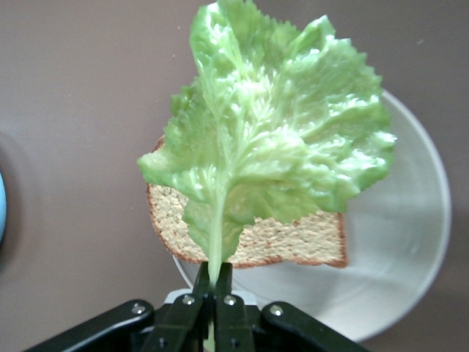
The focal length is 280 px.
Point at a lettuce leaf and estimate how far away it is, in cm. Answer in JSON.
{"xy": [272, 147], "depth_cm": 13.2}
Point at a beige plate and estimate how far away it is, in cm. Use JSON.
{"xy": [410, 242], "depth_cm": 18.1}
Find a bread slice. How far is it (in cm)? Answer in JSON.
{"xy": [293, 242], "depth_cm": 19.7}
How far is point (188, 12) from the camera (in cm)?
25.0
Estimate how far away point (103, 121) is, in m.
0.285
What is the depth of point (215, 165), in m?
0.141
